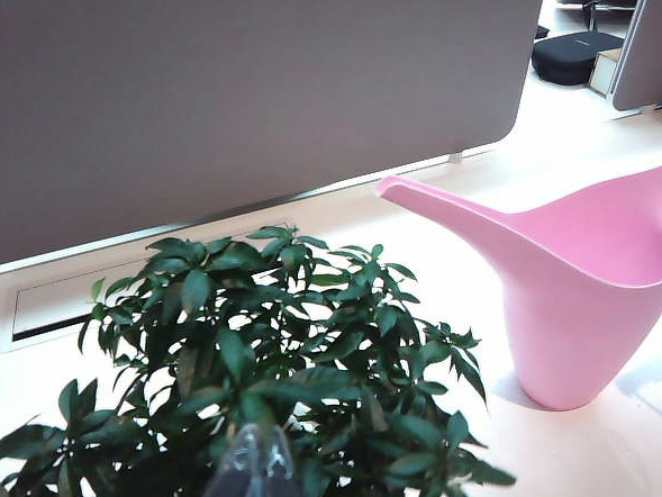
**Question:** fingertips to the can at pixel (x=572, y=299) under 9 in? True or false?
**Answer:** false

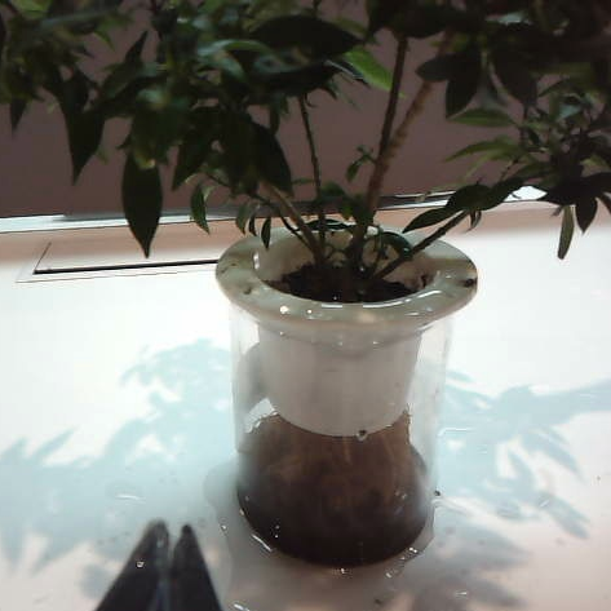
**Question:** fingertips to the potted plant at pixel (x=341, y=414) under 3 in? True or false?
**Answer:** false

